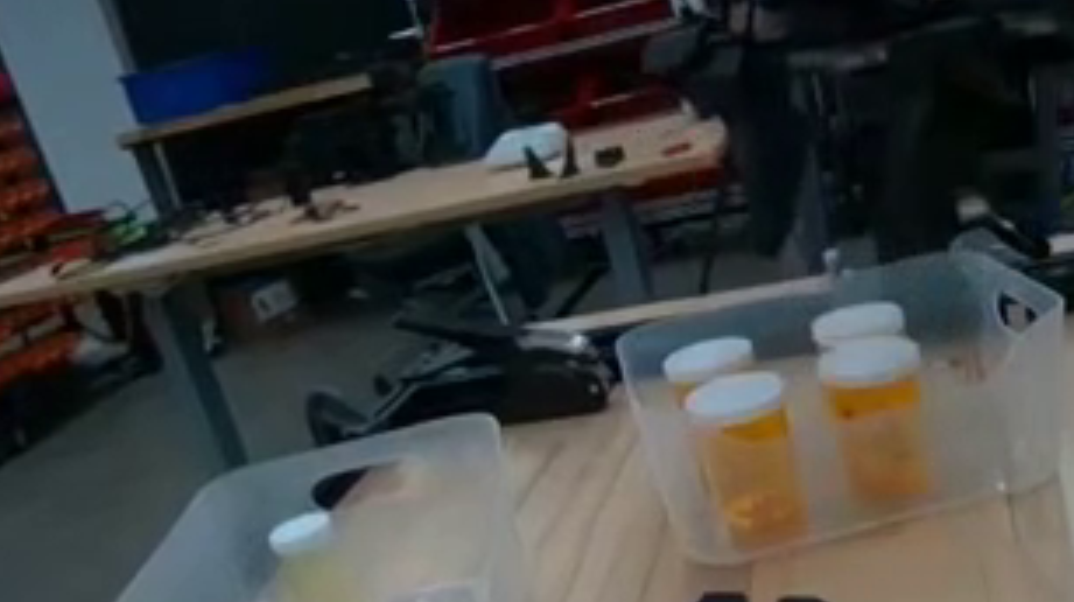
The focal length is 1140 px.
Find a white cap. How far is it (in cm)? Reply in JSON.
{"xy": [743, 397], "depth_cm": 51.0}
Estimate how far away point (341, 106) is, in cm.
341.0
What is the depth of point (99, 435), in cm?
419.3
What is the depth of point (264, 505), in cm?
54.2
